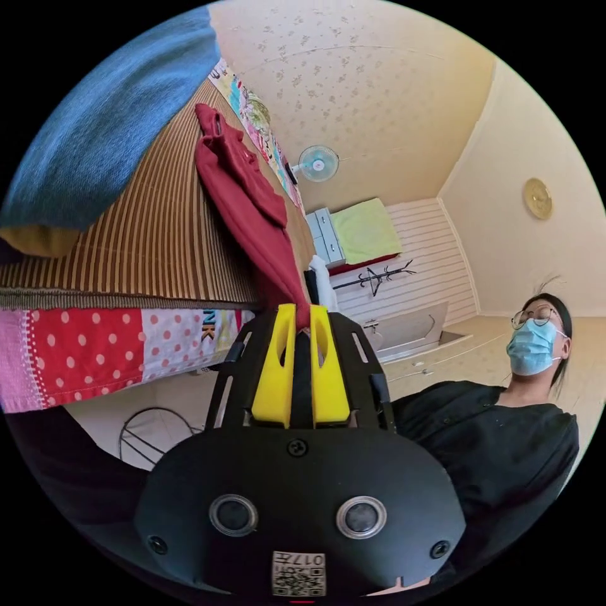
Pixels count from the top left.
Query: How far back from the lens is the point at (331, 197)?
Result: ~265.3 centimeters
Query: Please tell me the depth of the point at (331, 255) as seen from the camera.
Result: ~276.3 centimeters
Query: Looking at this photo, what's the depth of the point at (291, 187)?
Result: ~144.7 centimeters
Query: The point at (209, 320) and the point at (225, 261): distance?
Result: ~12.7 centimeters
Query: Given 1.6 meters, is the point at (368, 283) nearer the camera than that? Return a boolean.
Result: false
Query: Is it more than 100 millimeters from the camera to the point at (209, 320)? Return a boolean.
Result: true
